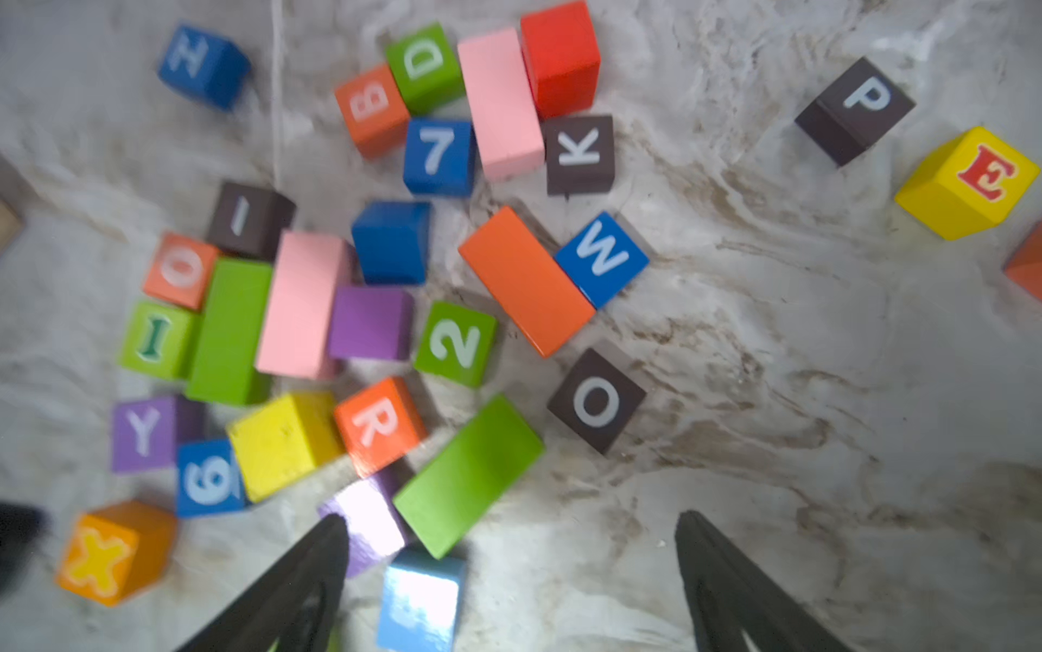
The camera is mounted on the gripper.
1. To widen the gap between the yellow cube at (287,438) and the plain green block at (450,494) by nudging only the plain green block at (450,494), which side of the plain green block at (450,494) do you touch, right or left, in the camera's view?
left
2. Suppose the yellow cube at (287,438) gets carried past the plain green block at (450,494) to its far side. Would it go left or right across the image?
right
